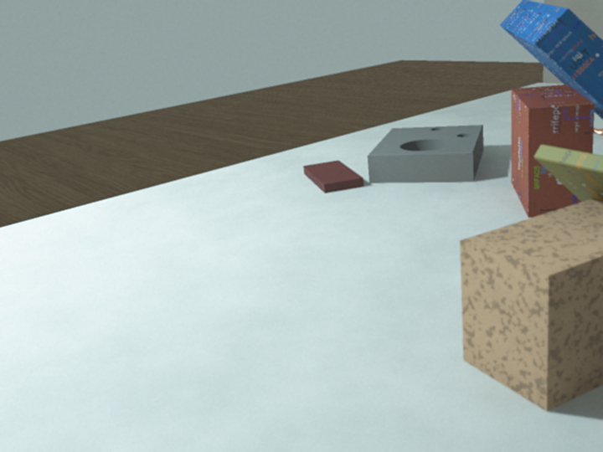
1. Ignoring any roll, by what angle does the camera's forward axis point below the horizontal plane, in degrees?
19 deg
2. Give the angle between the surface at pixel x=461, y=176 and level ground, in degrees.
90 deg
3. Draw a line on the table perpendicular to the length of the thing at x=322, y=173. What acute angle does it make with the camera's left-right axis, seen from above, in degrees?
12 deg
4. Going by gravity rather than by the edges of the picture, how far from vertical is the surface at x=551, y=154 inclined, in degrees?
42 deg
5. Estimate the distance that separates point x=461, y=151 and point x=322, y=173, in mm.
107 mm
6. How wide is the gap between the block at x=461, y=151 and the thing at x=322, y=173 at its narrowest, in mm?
7 mm
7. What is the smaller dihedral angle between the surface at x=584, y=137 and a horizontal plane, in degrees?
90 deg
